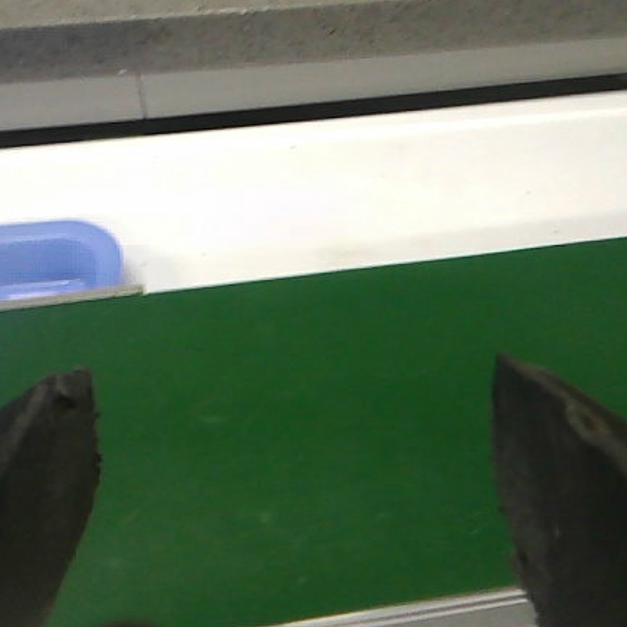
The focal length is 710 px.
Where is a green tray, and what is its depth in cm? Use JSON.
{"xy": [295, 422], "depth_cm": 29.9}
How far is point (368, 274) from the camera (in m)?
0.344
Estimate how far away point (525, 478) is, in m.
0.100
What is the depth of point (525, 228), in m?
0.446
